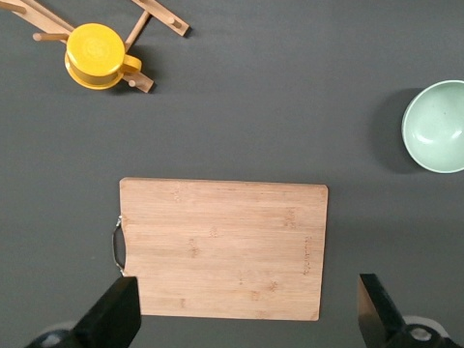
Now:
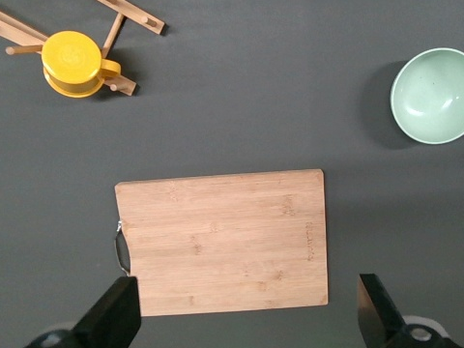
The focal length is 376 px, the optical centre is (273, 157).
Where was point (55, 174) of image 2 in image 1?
[61, 162]
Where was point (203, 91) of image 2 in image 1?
[219, 96]
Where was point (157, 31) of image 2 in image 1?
[180, 33]
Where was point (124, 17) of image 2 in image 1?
[149, 16]
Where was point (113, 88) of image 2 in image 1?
[131, 84]
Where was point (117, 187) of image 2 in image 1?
[122, 181]
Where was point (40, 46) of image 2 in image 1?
[64, 35]
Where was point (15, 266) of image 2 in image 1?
[9, 250]
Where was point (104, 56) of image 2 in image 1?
[126, 51]
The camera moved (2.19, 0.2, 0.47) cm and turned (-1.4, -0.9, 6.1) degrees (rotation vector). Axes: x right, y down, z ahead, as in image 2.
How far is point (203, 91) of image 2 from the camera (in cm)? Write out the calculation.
Same point in image 1: (219, 96)
Lens distortion: small
With the camera's turn undone = (219, 96) rotated by (1.4, 0.9, -6.1) degrees = (218, 92)
Shift in x = 218 − 203 = 15 px
Pixels from centre = 218 − 273 = -55 px
Depth = (focal length × move right − pixels from centre × move ahead) ÷ shift = (376 × 2.19 − (-55) × 0.47) ÷ 15 = (823.44 − (-25.85)) ÷ 15 = 849.29 ÷ 15 = 56.6 cm
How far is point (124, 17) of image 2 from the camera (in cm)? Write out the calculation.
Same point in image 1: (149, 16)
Lens distortion: small
With the camera's turn undone = (149, 16) rotated by (1.4, 0.9, -6.1) degrees = (140, 20)
Shift in x = 140 − 124 = 16 px
Pixels from centre = 140 − 273 = -133 px
Depth = (focal length × move right − pixels from centre × move ahead) ÷ shift = (376 × 2.19 − (-133) × 0.47) ÷ 16 = (823.44 − (-62.51)) ÷ 16 = 885.95 ÷ 16 = 55.4 cm
